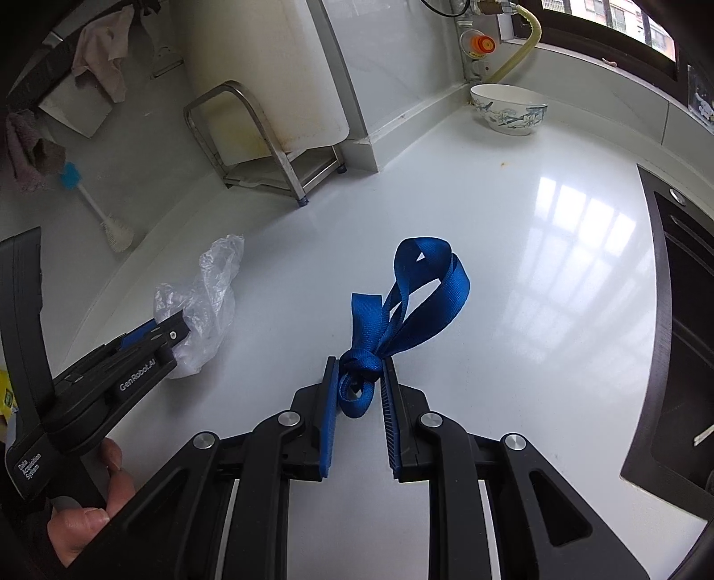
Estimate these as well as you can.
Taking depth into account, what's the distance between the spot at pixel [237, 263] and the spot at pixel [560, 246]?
262 millimeters
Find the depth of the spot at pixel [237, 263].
191 millimeters
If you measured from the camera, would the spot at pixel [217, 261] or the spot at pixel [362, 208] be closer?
the spot at pixel [217, 261]
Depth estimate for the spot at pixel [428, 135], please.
324 millimeters
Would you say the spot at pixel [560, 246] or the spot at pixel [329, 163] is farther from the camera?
the spot at pixel [329, 163]
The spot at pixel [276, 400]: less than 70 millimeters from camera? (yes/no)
no
